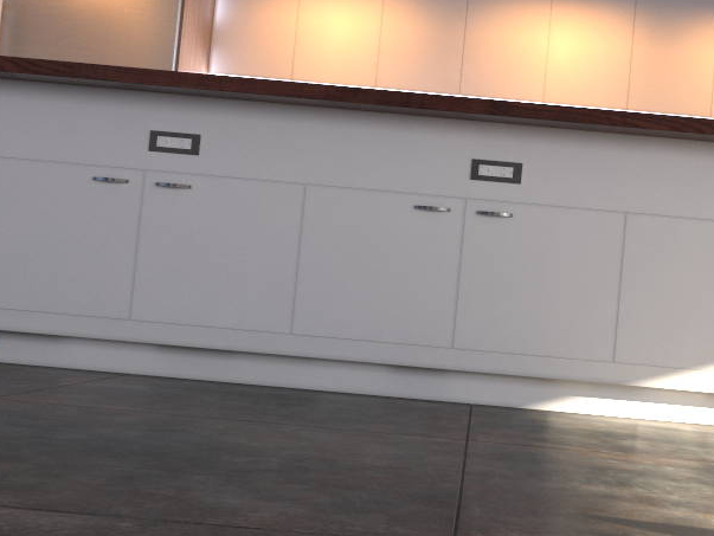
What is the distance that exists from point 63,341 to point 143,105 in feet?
2.64

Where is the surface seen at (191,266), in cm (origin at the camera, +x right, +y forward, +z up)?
(-52, 345, 0)

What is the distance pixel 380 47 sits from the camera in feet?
20.0

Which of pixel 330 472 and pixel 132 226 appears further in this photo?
pixel 132 226

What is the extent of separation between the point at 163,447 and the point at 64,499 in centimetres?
52

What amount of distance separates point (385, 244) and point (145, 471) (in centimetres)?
177

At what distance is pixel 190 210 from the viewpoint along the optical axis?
11.3 ft

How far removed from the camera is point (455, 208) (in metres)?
3.35

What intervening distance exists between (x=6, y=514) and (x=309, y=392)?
2023mm

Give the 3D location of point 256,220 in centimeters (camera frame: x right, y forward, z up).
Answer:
(-32, 343, 15)

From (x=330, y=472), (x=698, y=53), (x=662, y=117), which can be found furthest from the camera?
(x=698, y=53)

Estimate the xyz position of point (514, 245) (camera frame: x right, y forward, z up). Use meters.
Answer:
(0.50, 3.32, 0.07)

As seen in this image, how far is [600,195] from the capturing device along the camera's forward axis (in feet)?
10.8

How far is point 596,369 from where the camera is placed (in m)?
3.28

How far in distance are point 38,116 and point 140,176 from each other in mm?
381

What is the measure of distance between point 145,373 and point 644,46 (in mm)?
3730

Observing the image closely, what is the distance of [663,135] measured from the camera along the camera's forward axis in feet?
10.7

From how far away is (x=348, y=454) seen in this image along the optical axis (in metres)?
2.04

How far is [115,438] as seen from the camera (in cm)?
204

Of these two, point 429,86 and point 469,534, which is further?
point 429,86

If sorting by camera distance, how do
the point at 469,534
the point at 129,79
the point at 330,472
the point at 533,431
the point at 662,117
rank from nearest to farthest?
the point at 469,534, the point at 330,472, the point at 533,431, the point at 662,117, the point at 129,79

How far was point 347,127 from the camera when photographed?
3.41 m

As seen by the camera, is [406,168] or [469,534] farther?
[406,168]
